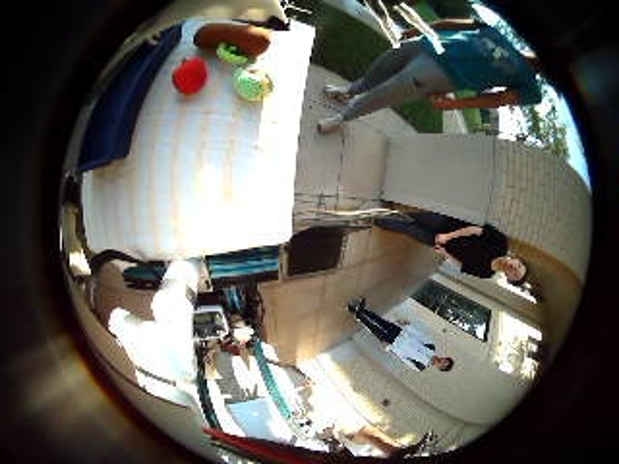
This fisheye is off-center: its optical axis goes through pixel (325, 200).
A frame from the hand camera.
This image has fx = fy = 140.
Prompt: Looking at this photo, what's the depth of the spot at pixel <395, 225> (meters)? Roughly is fine.
Response: 1.4 m.

Prompt: From the camera, how far is the spot at pixel <393, 252> (meters)? Roughly is fine.
Response: 2.3 m.

Prompt: From this vantage point, how far off is the spot at pixel <395, 302> (meters)? Roughly is fine.
Response: 3.1 m.

Prompt: Which is at less depth: the spot at pixel <314, 345> or the spot at pixel <382, 298>?
Response: The spot at pixel <314, 345>.

Prompt: Where along the depth axis is the spot at pixel <277, 211>, counting from the camera (meters)? Roughly is fine.
Response: 0.4 m.

Prompt: Report the depth value at the spot at pixel <300, 182>. In meters, please. Roughly is fine.
Response: 1.2 m.

Prompt: How far are the spot at pixel <393, 252> and the spot at pixel <382, 298> from each other (meters)? Roughly is fine.
Response: 1.1 m.

